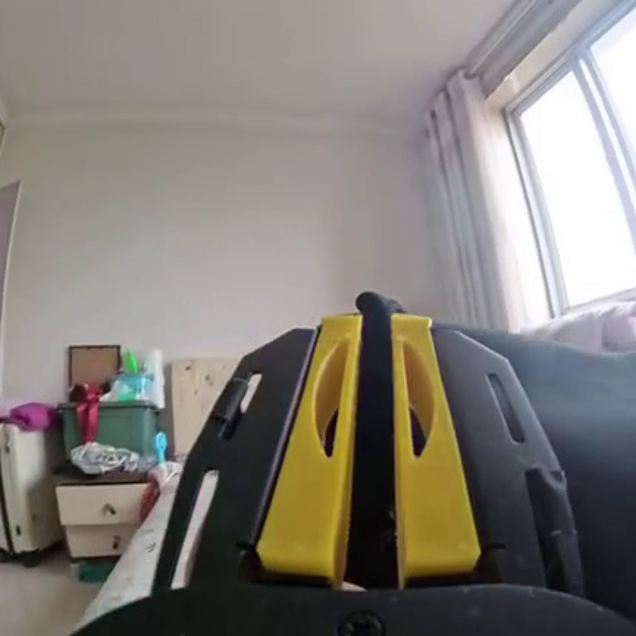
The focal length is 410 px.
- Pick the farther one: the point at (x=381, y=276) or the point at (x=312, y=27).
- It would be the point at (x=381, y=276).
- Any idea how far the point at (x=121, y=231) is from the point at (x=365, y=129)?
- The distance is about 2.10 meters.
- Estimate depth: the point at (x=342, y=62).
- Its depth is about 2.53 meters.
- In this picture, how far from the camera is the point at (x=135, y=586)?
- It's about 0.78 meters away.
- Using depth, how far is the point at (x=312, y=27) from the point at (x=169, y=394)?
- Best guess: 2.60 meters.
- Estimate how far the point at (x=342, y=62) lies from the point at (x=135, y=586) in the physical scene.
- It's about 2.98 meters.
- What's nearer the camera in this picture, the point at (x=169, y=394) or the point at (x=365, y=129)?
- Should be the point at (x=169, y=394).
